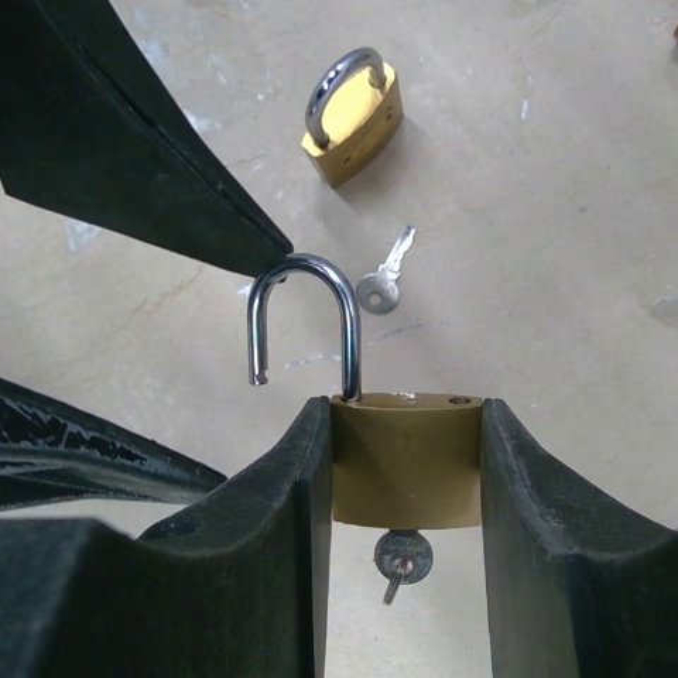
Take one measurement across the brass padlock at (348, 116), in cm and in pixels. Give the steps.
True span ≈ 4.8 cm
Opposite edges: (311, 157), (392, 69)
Span in the image = √((392 - 311)² + (157 - 69)²) = 120 px
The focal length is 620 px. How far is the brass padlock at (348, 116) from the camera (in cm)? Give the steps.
Distance from the camera = focal length · true span / span in the image = 620 · 4.8 / 120 = 24.8 cm
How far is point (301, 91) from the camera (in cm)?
28.6
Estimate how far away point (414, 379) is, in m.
0.275
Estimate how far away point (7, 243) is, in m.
0.289
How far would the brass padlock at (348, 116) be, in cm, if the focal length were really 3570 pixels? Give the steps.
Distance from the camera = focal length · true span / span in the image = 3570 · 4.8 / 120 = 142.8 cm
